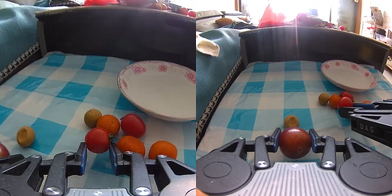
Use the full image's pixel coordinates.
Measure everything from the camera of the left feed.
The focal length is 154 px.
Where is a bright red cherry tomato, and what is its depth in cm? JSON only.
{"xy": [97, 140], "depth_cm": 13.0}
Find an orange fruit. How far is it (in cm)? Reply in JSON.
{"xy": [108, 124], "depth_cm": 19.0}
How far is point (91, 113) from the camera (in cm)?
21.0
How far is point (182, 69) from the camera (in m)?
0.282
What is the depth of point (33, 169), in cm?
7.3
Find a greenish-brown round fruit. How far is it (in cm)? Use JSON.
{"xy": [93, 118], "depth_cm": 20.8}
